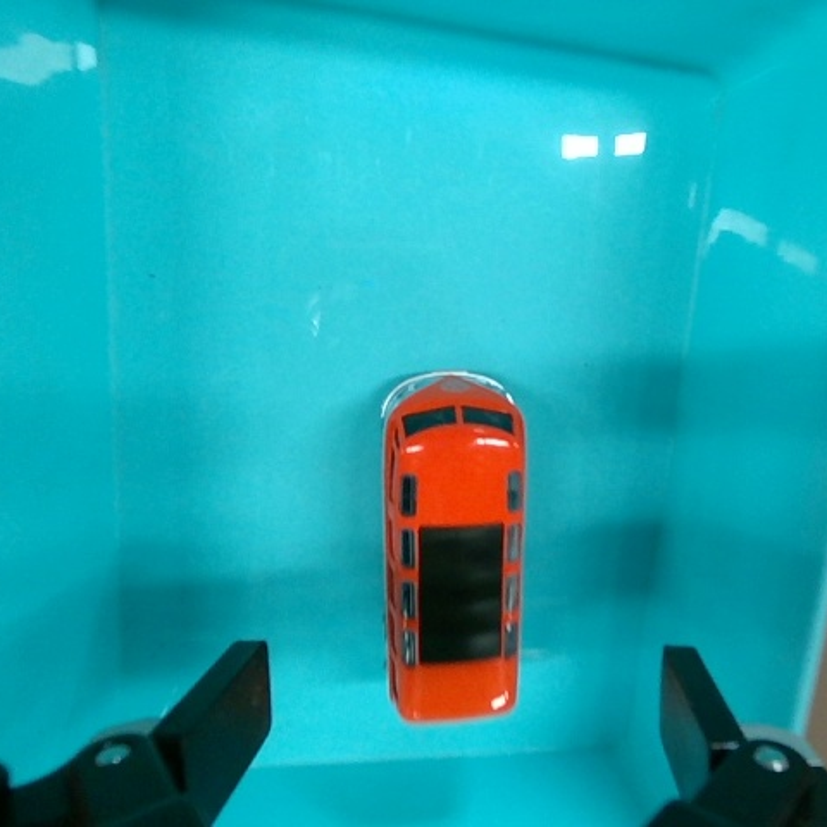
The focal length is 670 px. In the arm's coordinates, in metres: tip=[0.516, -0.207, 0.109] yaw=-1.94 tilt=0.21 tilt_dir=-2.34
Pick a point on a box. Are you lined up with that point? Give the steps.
Box: pixel (771, 379)
Spot straight below the gripper: (450, 575)
Gap right in the image ≈ 0.106 m
Gap up in the image ≈ 0.059 m
Image right, in the arm's axes = (cos(yaw), sin(yaw)) = (cos(-1.94), sin(-1.94)) = (-0.361, -0.933)
Image up, in the arm's axes = (-sin(yaw), cos(yaw)) = (0.933, -0.361)
Move = gap right · image right + gap up · image up = 0.106 · (-0.361, -0.933) + 0.059 · (0.933, -0.361) = (0.017, -0.120) m
Goal = tip + move = (0.516, -0.207) + (0.017, -0.120) = (0.533, -0.327) m
Distance to move = √(0.017² + (-0.120)²) = 0.121 m
Lined up (within 0.02 m)? 0.121 ≥ 0.02, so no
